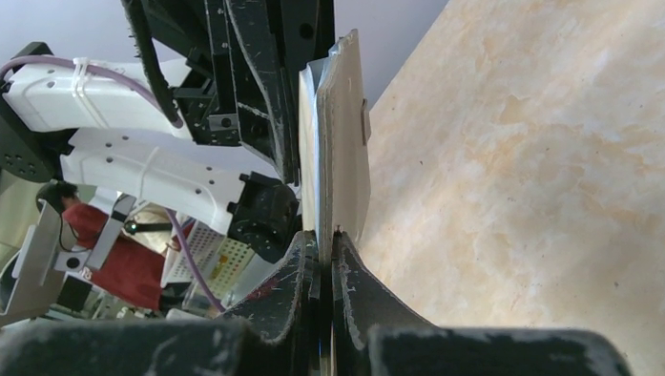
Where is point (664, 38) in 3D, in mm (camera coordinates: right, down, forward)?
(209, -94, 253)

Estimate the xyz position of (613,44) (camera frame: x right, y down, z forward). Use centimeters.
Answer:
(20.1, -10.3, 28.8)

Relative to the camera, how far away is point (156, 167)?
1.541ft

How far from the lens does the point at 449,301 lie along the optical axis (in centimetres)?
32.6

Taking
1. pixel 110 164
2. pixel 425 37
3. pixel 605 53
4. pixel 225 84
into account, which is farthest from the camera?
pixel 425 37

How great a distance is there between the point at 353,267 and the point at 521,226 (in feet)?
0.747

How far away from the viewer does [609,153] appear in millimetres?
253

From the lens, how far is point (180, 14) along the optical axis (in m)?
0.286

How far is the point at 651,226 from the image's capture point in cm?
21.2

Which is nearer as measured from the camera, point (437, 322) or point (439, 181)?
point (437, 322)

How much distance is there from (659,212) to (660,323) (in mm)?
58

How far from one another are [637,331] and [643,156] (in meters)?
0.099

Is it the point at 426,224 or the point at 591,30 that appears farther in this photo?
the point at 426,224

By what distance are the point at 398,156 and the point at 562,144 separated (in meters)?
0.251

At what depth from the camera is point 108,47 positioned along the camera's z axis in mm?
694

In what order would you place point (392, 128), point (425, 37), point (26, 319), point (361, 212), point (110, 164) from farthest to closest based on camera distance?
1. point (26, 319)
2. point (425, 37)
3. point (392, 128)
4. point (110, 164)
5. point (361, 212)

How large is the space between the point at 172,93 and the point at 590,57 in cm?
33.0

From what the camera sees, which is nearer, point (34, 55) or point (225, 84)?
point (225, 84)

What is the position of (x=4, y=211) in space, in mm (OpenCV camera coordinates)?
(-3114, 221, 3915)

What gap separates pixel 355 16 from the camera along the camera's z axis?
67.1 cm

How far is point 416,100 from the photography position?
556mm

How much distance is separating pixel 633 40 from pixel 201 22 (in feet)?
0.982

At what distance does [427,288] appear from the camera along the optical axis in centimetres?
35.7
